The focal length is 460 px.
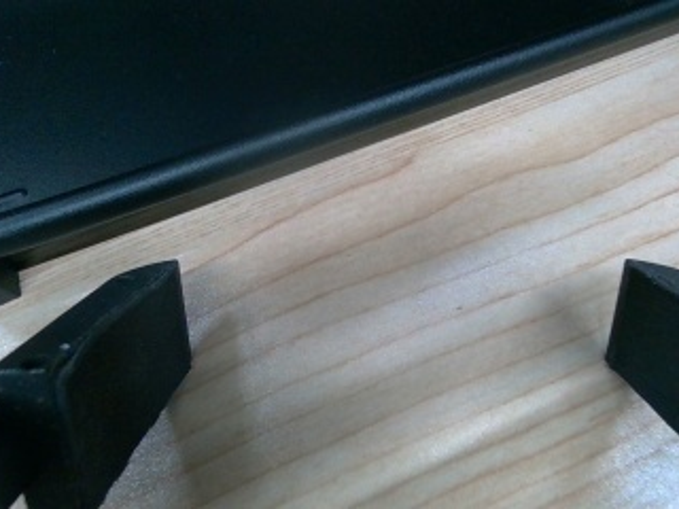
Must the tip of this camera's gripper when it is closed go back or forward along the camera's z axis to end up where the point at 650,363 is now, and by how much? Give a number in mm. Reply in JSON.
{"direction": "back", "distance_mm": 28}

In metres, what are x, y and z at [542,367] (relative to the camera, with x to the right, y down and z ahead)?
(0.055, 0.031, 0.123)

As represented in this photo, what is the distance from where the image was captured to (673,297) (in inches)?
3.02

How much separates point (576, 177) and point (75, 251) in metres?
0.158

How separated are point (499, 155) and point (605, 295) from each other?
0.177 feet

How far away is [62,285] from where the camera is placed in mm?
137

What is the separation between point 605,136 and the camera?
150 millimetres

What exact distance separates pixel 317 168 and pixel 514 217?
0.064 m

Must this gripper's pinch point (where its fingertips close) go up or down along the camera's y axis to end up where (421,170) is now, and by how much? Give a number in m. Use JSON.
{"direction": "up", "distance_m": 0.035}

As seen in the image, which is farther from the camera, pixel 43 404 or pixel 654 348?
pixel 654 348

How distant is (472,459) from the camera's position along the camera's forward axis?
0.114m

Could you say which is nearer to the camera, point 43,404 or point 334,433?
point 43,404

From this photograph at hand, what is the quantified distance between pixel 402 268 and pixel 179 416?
2.87 inches

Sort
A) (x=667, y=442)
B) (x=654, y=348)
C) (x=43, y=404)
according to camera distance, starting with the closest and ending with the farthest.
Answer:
(x=43, y=404)
(x=654, y=348)
(x=667, y=442)

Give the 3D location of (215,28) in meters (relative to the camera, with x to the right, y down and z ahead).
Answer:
(-0.039, -0.071, 0.144)

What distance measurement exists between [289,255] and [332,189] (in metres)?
0.026

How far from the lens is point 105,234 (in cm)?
14.1

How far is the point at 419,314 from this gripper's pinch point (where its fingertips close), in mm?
22

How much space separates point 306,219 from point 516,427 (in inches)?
3.26

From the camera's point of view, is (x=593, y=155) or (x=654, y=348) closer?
(x=654, y=348)

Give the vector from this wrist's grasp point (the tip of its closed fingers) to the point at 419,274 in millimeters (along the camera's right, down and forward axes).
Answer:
(11, -2, 22)

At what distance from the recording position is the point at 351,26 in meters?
0.141

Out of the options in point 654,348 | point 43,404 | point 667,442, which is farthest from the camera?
point 667,442

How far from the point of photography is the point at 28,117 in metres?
0.134

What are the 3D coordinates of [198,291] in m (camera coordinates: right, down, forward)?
(-0.041, 0.011, 0.135)

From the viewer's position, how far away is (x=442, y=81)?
0.131m

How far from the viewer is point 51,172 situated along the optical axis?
126 mm
